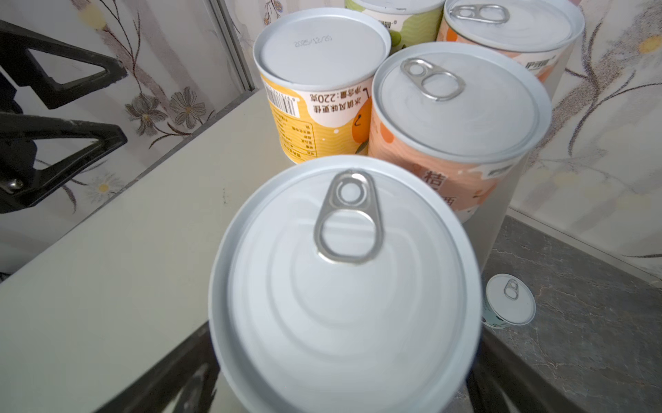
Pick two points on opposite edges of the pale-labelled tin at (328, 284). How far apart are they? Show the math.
Real size ~ 7.7 cm
Edges: (210, 284), (480, 284)
Size in pixels = 480 - 210 = 270 px
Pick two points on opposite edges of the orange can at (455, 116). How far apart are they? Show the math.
Real size ~ 7.3 cm
Edges: (382, 65), (517, 161)
Size in pixels = sqrt((517 - 382)**2 + (161 - 65)**2) = 166 px
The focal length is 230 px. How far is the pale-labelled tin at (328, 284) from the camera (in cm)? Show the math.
Distance from the camera = focal length * real size / size in pixels = 230 * 7.7 / 270 = 6.6 cm
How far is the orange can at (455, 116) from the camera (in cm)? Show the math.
Distance from the camera = focal length * real size / size in pixels = 230 * 7.3 / 166 = 10.1 cm
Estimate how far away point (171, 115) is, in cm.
66.0
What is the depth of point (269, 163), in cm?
16.7
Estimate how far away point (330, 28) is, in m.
0.139
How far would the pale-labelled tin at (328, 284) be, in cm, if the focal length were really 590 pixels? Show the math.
Distance from the camera = focal length * real size / size in pixels = 590 * 7.7 / 270 = 16.8 cm
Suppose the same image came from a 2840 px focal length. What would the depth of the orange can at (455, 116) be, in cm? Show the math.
Distance from the camera = focal length * real size / size in pixels = 2840 * 7.3 / 166 = 124.9 cm
